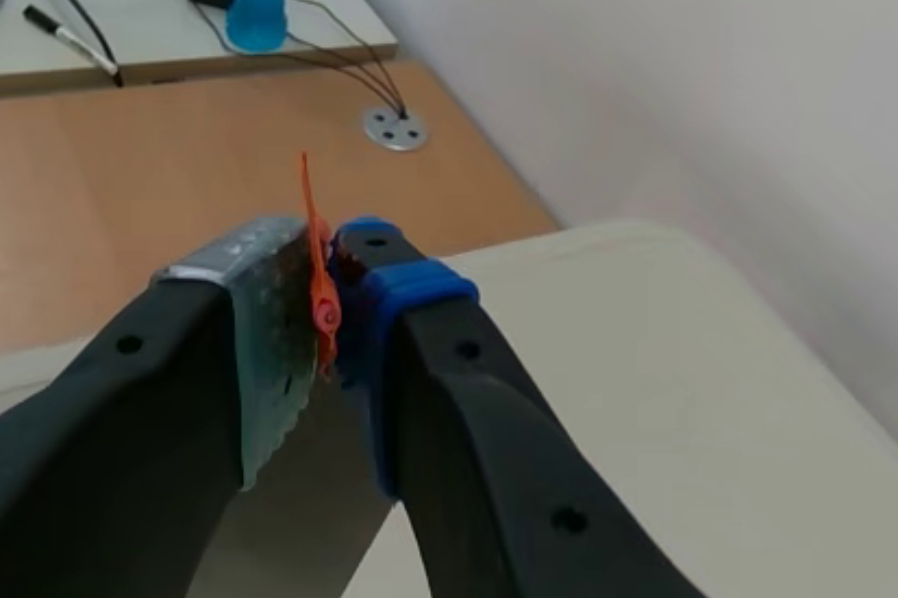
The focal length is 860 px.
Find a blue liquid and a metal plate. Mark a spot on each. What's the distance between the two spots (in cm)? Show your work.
Blue liquid: at (255, 22), depth ≈ 95.5 cm
Metal plate: at (401, 135), depth ≈ 94.8 cm
Offset in the image plane ≈ 20.7 cm
Depth offset = 95.5 − 94.8 = 0.7 cm
Total distance = √(offset in the image plane² + depth offset²) = √(20.7² + 0.7²) = 20.7 cm
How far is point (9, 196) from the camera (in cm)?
75.5
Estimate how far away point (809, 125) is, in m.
0.64
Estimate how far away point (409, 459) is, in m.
0.10
